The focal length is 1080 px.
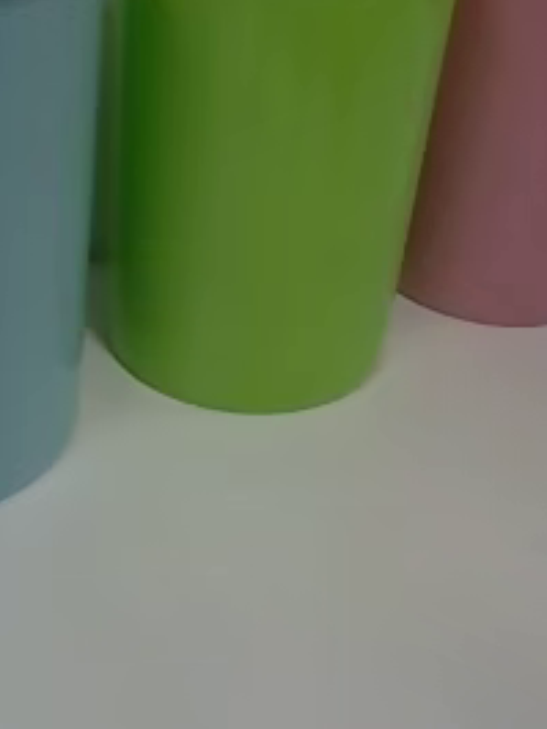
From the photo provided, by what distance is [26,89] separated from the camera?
36.8cm

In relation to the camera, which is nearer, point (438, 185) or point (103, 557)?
point (103, 557)

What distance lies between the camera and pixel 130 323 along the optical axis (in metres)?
0.53

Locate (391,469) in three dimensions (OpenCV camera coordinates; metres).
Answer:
(0.054, 0.046, 0.502)

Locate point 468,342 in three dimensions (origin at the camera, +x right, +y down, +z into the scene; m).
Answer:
(0.109, -0.013, 0.602)

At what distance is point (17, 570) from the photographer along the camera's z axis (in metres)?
0.42

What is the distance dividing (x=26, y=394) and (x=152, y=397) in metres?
0.10

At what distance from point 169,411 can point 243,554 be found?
0.10 metres

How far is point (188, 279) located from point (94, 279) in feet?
0.44

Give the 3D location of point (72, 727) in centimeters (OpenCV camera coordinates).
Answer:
(-6.4, 11.5, 37.4)

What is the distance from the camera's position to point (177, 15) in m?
0.43

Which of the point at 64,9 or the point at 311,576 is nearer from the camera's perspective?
the point at 64,9

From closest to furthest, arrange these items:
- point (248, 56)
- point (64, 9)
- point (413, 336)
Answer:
1. point (64, 9)
2. point (248, 56)
3. point (413, 336)

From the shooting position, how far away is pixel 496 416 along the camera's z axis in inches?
21.40

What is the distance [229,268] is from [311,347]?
0.06 m

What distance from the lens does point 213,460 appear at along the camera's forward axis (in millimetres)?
493

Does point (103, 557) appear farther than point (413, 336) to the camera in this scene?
No

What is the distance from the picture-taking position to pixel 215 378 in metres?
0.52

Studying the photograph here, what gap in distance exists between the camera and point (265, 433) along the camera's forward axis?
0.52 m

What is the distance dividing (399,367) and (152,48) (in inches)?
8.63

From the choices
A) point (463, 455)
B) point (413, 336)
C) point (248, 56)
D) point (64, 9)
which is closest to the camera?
point (64, 9)

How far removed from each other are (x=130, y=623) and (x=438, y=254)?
0.951 ft

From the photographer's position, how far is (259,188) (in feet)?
1.51
